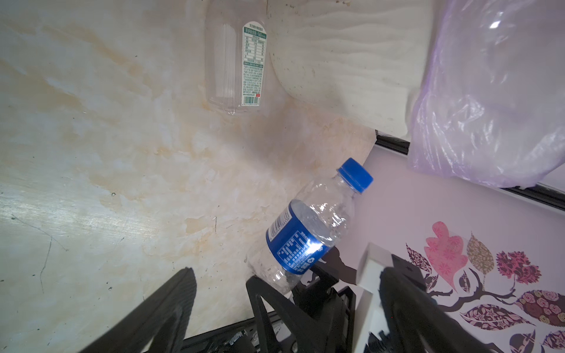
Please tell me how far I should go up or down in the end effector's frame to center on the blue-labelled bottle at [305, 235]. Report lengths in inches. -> 1.4 down
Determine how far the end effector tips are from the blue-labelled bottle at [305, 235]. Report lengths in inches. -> 3.0
